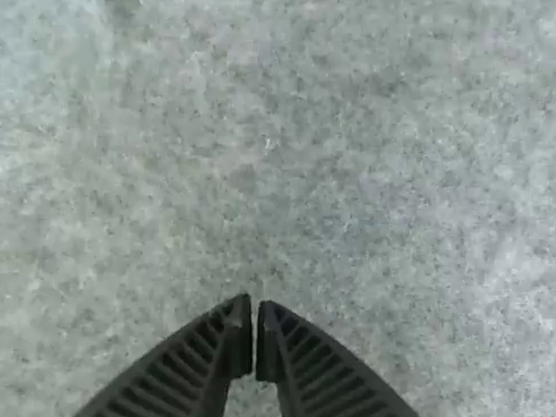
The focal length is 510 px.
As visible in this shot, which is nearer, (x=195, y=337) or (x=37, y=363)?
(x=195, y=337)

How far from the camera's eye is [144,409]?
89 mm

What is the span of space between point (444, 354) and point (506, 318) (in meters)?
0.02

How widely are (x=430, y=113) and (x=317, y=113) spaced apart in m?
0.03

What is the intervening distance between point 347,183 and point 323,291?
3.0 centimetres

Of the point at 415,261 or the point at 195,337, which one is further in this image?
the point at 415,261

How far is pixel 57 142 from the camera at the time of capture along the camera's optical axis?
139 millimetres

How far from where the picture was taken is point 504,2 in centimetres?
14.7

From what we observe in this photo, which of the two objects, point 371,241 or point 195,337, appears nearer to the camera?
point 195,337

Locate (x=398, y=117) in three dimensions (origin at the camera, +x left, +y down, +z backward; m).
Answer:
(-0.033, -0.025, -0.142)

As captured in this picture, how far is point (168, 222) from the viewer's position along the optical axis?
0.14m

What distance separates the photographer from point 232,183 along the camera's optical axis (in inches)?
5.44

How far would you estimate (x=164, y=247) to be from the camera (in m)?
0.14

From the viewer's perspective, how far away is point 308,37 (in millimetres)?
144

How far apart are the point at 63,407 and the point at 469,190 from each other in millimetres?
120

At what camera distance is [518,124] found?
0.467ft

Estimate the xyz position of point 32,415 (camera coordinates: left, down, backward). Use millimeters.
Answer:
(62, 52, -129)

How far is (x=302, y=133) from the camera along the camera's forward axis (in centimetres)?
14.1

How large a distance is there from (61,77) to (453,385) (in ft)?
0.44

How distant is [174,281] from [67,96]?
58mm

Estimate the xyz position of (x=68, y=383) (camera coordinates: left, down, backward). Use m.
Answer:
(0.053, 0.044, -0.130)
